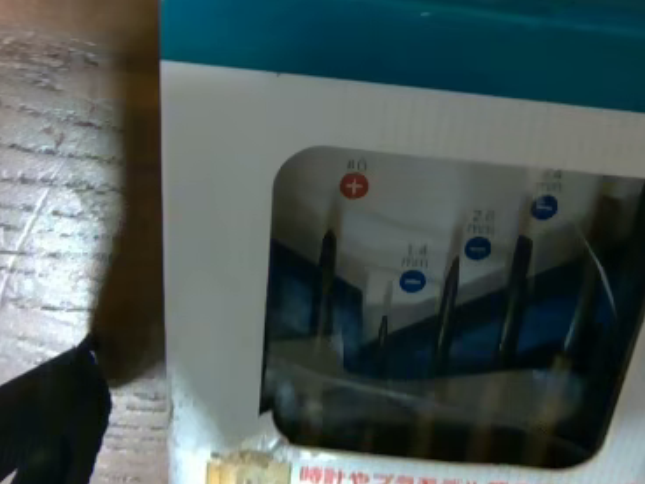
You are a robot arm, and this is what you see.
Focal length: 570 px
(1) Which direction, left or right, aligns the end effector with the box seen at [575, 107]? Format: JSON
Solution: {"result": "right"}
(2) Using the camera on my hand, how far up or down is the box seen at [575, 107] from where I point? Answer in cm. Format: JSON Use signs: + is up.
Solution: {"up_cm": 5.3}
